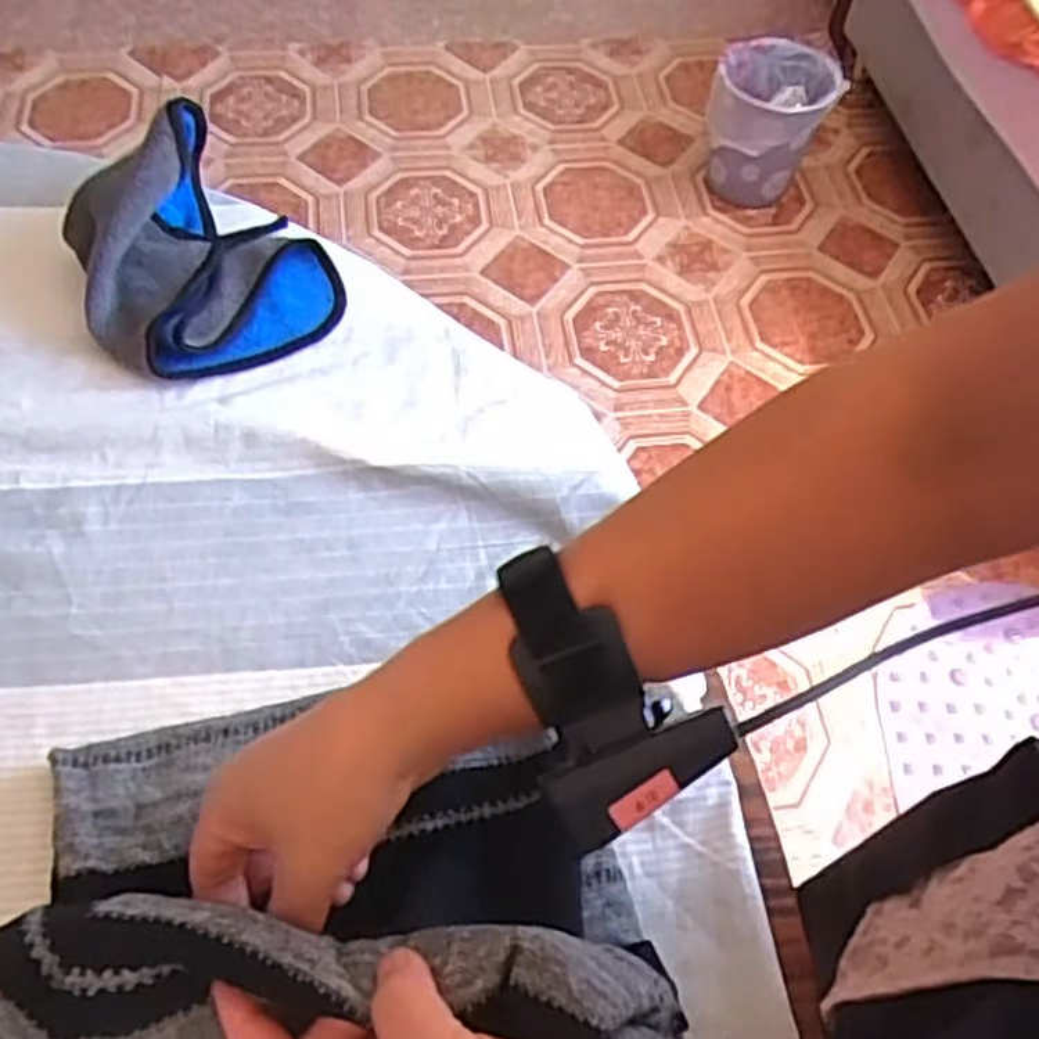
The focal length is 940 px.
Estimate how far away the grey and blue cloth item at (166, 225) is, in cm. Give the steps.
Endpoints: (100, 169), (270, 363)
Actual size ≈ 15.4 cm
Size in the image = √((270 − 100)² + (363 − 169)²) = 258 px
Distance = focal length × actual size ÷ size in the image = 940 × 15.4 ÷ 258 = 56.1 cm
